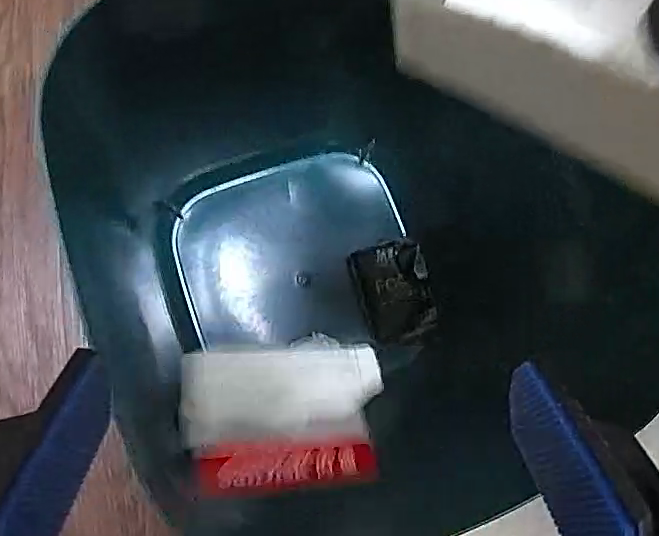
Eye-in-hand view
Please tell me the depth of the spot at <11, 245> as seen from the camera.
About 0.449 m
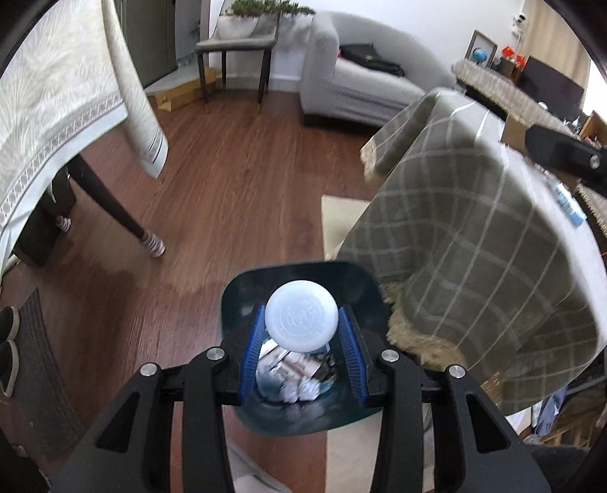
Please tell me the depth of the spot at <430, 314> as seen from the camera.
About 0.200 m
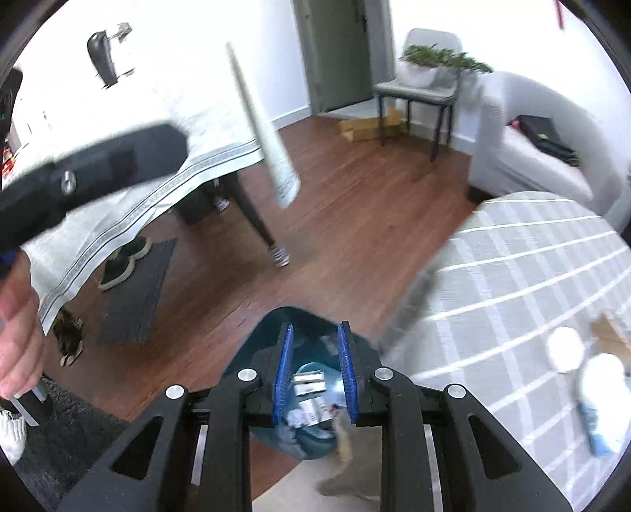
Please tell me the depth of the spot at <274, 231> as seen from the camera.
About 0.989 m
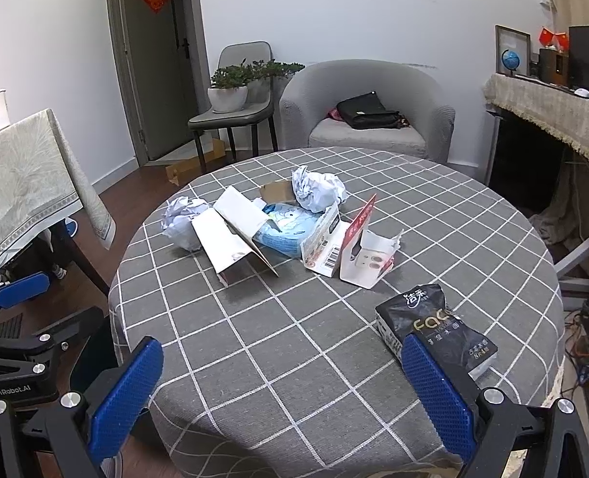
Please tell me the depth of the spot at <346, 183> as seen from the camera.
About 0.394 m
